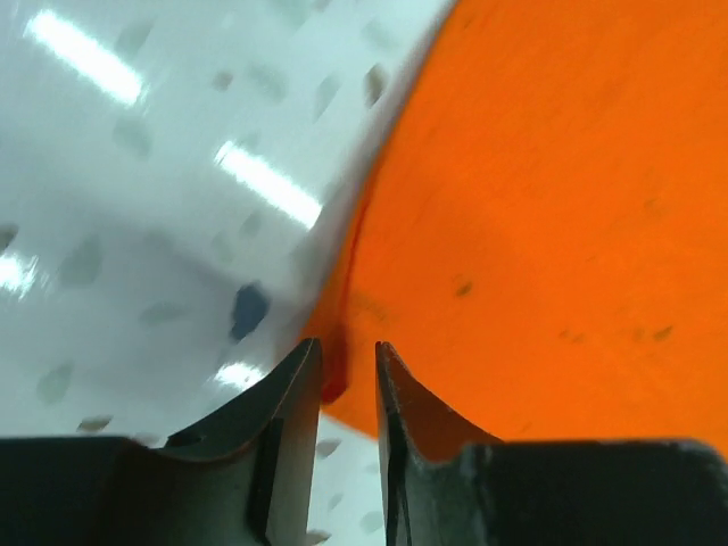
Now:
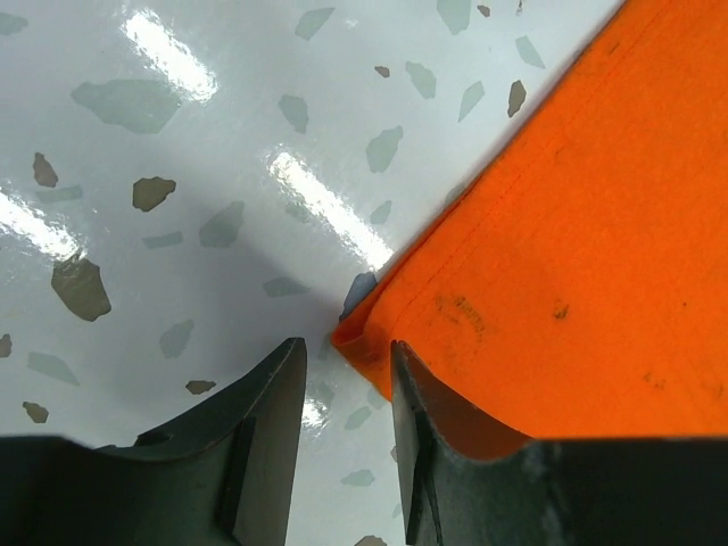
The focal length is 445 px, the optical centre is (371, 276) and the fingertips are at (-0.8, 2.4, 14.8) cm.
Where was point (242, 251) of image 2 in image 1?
[111, 283]
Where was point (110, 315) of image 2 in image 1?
out of view
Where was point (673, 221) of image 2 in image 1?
[564, 180]
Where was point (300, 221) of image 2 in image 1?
[167, 244]
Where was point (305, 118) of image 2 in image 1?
[148, 139]
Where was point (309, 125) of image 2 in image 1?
[155, 145]
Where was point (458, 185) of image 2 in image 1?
[329, 185]
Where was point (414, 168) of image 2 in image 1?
[277, 175]
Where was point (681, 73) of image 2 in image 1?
[548, 32]
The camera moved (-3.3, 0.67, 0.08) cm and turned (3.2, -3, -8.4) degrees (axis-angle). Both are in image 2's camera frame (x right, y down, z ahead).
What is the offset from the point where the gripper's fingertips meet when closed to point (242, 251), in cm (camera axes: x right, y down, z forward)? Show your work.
Match in image 1: (111, 283)
Lens distortion: small
Without the rotation = (111, 283) rotated by (-3.2, 3, 8.4) degrees = (141, 272)
Disparity in x = 141 - 242 = -101 px
Pixels from centre = 141 - 371 = -230 px
Depth = (focal length * move right - pixels from centre * move ahead) / disparity = (445 * (-3.3) - (-230) * 0.08) / (-101) = (-1468.5 - (-18.4)) / (-101) = -1450.1 / (-101) = 14.4 cm
Right of the camera = (x - centre x) * depth / focal length = (242 - 371) * 14.4 / 445 = -4.2 cm
Down from the camera = (y - centre y) * depth / focal length = (251 - 276) * 14.4 / 445 = -0.8 cm
From the fingertips = (right, down, depth) - fingertips = (-4.2, -0.8, 14.4) - (-0.8, 2.4, 14.8) = (-3.4, -3.2, -0.4) cm
If I closed now, would that point be between the fingertips? no
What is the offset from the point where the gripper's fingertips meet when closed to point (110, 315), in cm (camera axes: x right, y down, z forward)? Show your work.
Match in image 1: out of view, so can't triangulate
Depth ~ 12.8 cm
Right of the camera = (x - centre x) * depth / focal length = (110 - 371) * 12.8 / 445 = -7.5 cm
Down from the camera = (y - centre y) * depth / focal length = (315 - 276) * 12.8 / 445 = 1.1 cm
From the fingertips = (right, down, depth) - fingertips = (-7.5, 1.1, 12.8) - (-0.8, 2.4, 14.8) = (-6.7, -1.3, -2.0) cm
If I closed now, would that point be between the fingertips? no
